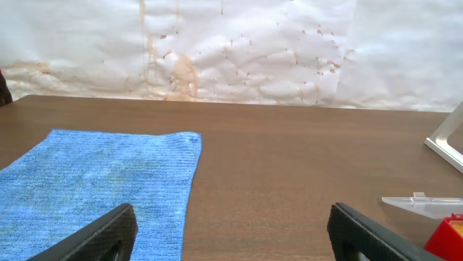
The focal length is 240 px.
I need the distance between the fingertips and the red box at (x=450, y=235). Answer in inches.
10.5 in.
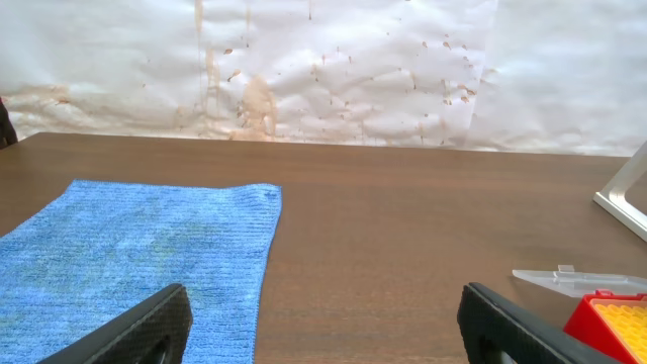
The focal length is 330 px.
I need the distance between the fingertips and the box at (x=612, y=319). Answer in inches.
10.1 in.
